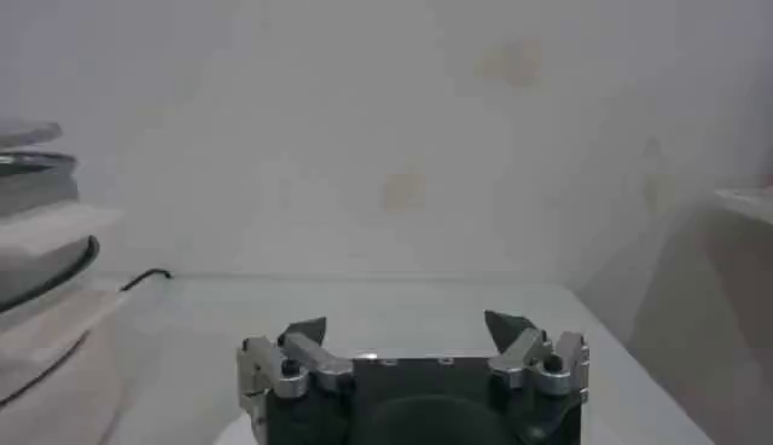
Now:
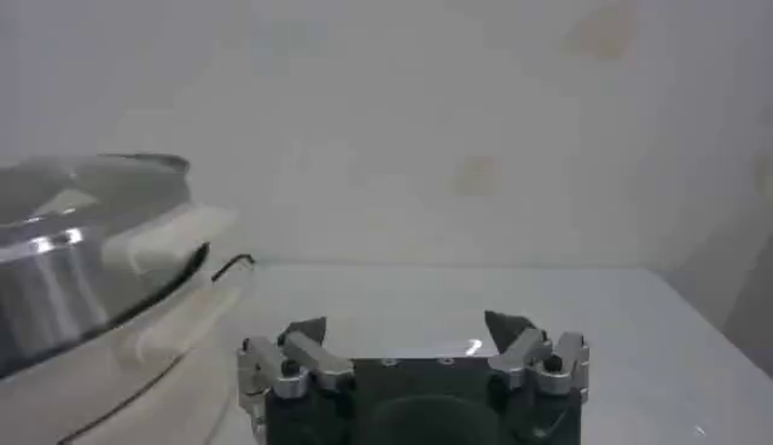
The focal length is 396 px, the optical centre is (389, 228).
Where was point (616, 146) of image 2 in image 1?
[529, 168]
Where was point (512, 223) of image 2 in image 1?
[436, 238]
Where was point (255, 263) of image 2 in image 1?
[172, 277]
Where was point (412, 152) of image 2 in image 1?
[338, 167]
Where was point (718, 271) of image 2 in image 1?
[620, 287]
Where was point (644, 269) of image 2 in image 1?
[557, 284]
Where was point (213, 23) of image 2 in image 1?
[133, 24]
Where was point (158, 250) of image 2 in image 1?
[18, 243]
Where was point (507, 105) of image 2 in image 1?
[430, 125]
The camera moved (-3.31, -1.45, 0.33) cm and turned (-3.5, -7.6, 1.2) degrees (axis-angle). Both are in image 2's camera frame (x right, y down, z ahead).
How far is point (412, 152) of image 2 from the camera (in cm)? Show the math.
In image 1: (338, 167)
Lens distortion: small
Without the rotation = (338, 167) rotated by (3.5, 7.6, -1.2) degrees = (389, 143)
Disparity in x = 389 − 412 = -23 px
Pixels from centre = 389 − 389 = 0 px
Depth = (focal length × move right − pixels from centre × move ahead) / disparity = (396 × (-3.31) − 0 × 0.33) / (-23) = (-1310.76 − 0) / (-23) = -1310.76 / (-23) = 57.0 cm
